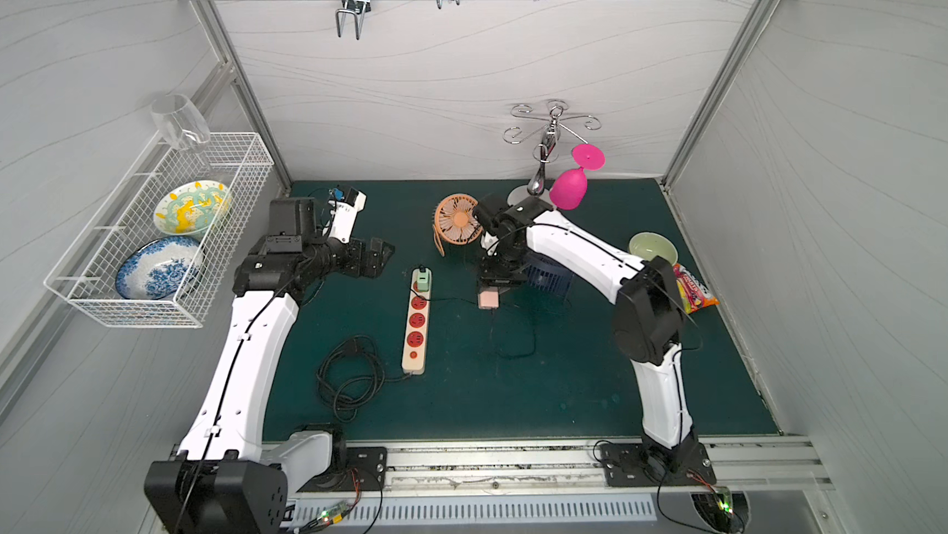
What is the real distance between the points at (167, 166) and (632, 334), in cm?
82.1
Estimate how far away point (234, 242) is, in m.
0.68
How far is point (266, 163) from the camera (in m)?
0.80
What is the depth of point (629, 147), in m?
1.18
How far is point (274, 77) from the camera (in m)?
1.00
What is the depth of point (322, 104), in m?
1.05
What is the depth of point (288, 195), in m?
1.23
